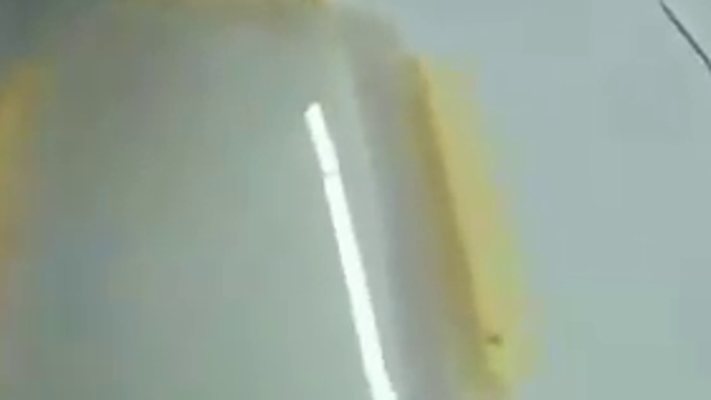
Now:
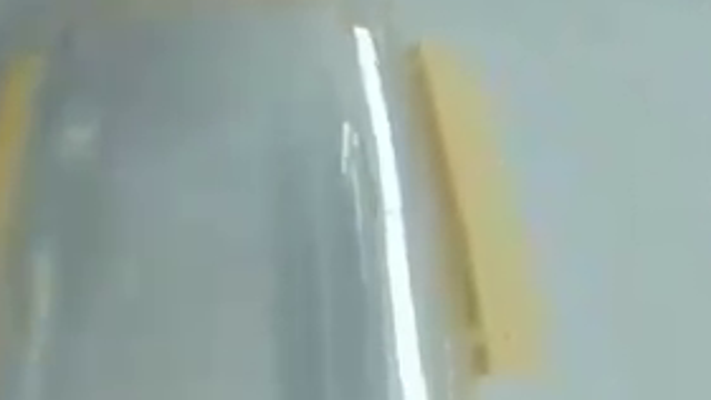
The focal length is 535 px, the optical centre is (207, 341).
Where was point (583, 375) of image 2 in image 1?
out of view
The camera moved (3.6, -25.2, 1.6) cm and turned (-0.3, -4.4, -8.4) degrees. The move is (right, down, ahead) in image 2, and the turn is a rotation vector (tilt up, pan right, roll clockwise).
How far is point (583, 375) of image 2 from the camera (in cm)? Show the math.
In image 1: out of view, so can't triangulate
Depth ≈ 20.1 cm
